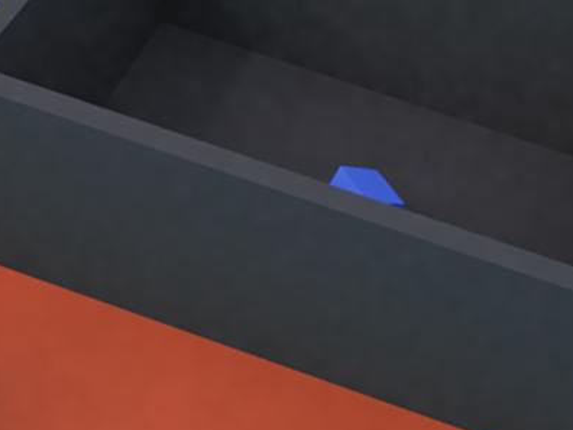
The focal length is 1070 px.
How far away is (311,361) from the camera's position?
1.590ft

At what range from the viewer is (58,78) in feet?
1.69

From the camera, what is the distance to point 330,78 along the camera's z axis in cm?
61.5

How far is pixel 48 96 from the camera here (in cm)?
42.5

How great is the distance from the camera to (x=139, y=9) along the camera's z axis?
590 millimetres

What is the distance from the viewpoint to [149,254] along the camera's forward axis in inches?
18.38

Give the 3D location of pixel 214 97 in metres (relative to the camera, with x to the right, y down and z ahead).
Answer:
(-0.039, -0.065, 0.597)

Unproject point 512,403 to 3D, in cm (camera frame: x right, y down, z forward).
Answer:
(9.7, 8.1, 45.4)

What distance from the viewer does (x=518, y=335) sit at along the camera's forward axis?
0.42 m

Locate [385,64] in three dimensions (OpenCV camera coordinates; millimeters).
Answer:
(55, -84, 595)

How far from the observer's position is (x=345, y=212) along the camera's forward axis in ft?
1.32

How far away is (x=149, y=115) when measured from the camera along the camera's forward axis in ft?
1.92
